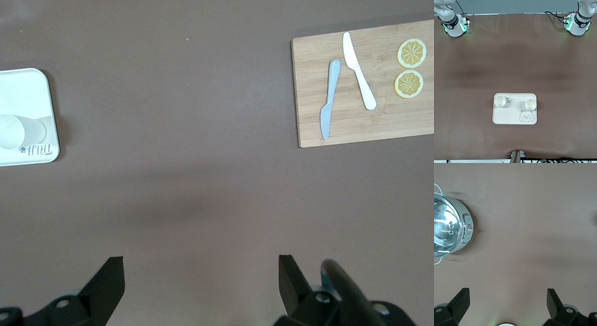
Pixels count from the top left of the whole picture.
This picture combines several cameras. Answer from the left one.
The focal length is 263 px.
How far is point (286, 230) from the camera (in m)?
0.642
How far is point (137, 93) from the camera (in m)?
0.609
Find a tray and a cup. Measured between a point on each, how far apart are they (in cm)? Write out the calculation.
Tray: at (27, 87), depth ≈ 61.1 cm
Cup: at (18, 129), depth ≈ 55.8 cm
Difference across the image ≈ 10.7 cm
Depth difference = 61.1 − 55.8 = 5.3 cm
Total distance = √(difference across the image² + depth difference²) = √(10.7² + 5.3²) = 11.9 cm
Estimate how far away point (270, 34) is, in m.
0.579
